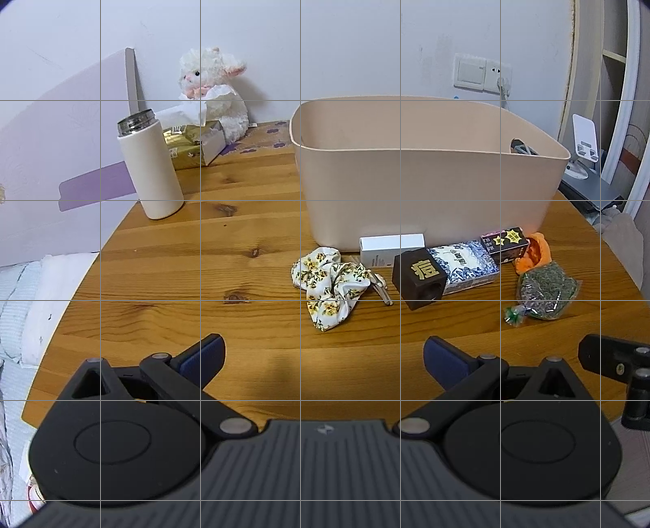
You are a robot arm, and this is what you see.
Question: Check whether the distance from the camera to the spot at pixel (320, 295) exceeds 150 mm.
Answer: yes

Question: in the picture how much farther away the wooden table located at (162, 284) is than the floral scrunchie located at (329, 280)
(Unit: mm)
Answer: 44 mm

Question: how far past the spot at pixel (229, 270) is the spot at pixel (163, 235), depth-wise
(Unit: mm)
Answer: 58 mm

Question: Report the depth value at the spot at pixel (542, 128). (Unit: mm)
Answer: 659 mm

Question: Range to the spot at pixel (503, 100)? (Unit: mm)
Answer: 616 mm

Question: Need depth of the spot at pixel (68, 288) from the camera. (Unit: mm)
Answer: 634 mm

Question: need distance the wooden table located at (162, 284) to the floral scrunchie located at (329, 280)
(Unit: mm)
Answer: 184 mm

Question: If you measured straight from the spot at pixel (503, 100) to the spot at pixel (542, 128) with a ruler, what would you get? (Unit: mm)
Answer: 177 mm

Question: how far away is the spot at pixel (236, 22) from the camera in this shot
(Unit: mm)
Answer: 494 mm

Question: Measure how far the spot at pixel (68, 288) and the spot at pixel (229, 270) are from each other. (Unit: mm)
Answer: 722 mm

